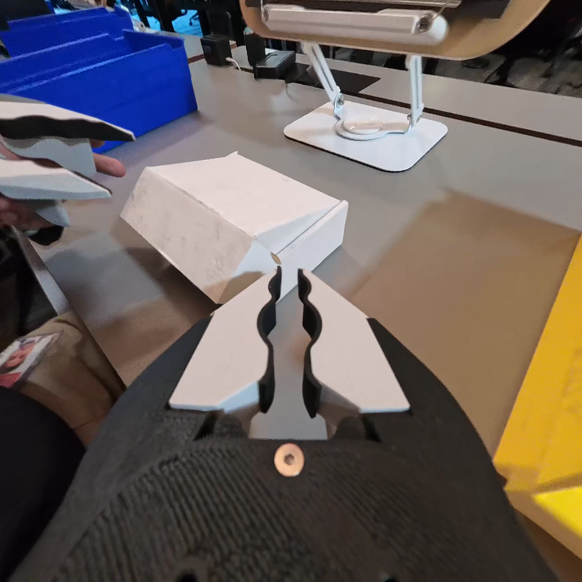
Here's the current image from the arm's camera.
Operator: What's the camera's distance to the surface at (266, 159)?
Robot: 14.5 in
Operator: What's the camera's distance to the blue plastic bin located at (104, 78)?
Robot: 14.4 in
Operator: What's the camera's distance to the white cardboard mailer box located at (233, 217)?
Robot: 6.7 in
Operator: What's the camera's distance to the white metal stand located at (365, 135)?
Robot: 14.7 in
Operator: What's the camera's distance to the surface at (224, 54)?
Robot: 25.5 in
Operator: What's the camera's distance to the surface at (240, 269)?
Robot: 6.4 in
